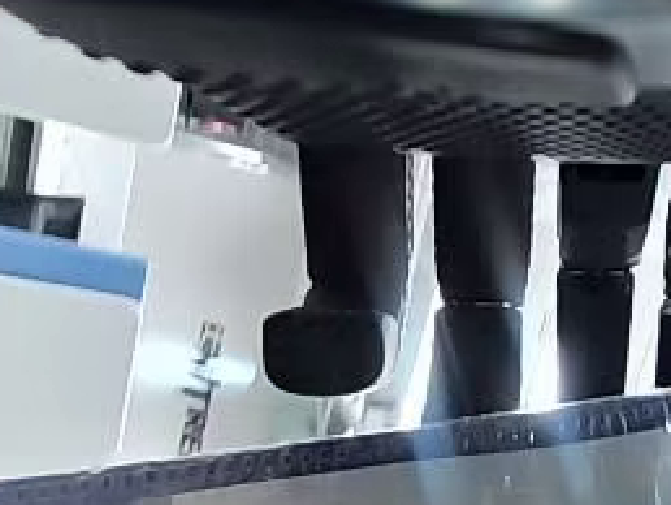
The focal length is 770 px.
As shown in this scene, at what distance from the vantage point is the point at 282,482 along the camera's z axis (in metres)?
0.098

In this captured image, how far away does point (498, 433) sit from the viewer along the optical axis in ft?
0.322

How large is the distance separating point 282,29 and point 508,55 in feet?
0.050

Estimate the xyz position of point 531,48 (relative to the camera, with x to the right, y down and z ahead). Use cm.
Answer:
(1.4, -1.5, 5.6)

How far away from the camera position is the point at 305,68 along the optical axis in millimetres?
61

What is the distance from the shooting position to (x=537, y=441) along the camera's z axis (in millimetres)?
96

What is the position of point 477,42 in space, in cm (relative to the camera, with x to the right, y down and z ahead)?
(1.0, -1.5, 5.6)

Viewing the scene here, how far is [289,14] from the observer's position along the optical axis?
56mm

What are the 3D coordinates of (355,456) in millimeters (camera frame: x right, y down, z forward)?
(2, 26, 100)

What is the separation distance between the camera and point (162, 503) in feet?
0.326

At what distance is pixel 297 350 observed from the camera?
0.128m

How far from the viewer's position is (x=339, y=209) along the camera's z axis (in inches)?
4.79

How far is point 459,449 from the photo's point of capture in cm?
9.7
